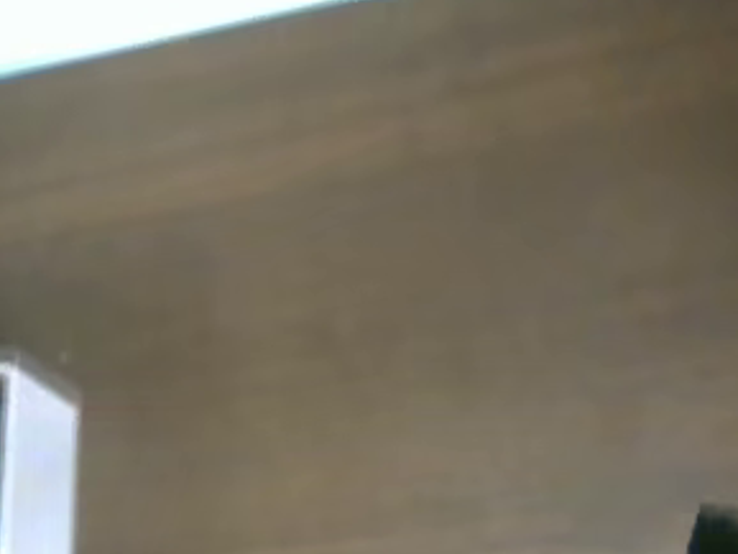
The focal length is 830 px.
The distance separating the container seen at 42,539 and the spot at 192,524 is roughly 90 mm.
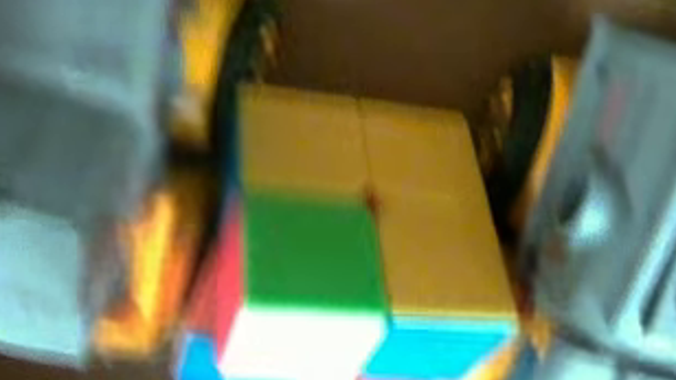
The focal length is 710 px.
The distance separating the spot at 257,345 and the cube seen at 347,266 is roughly 21 mm.
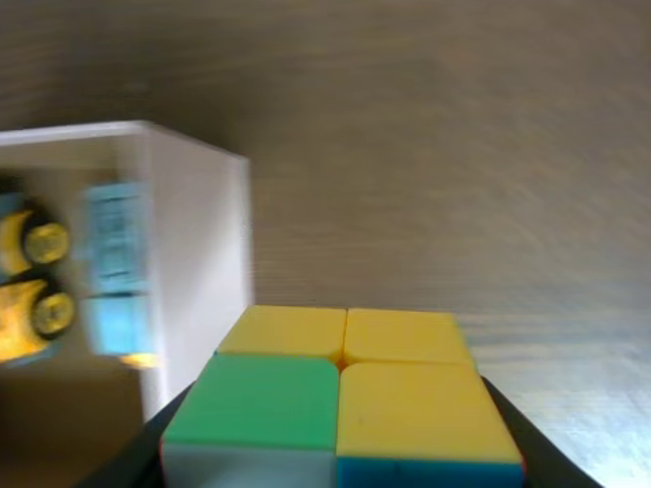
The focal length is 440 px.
The distance separating the coloured puzzle cube seen at 341,393 and the spot at 520,19 is roughly 231 mm.
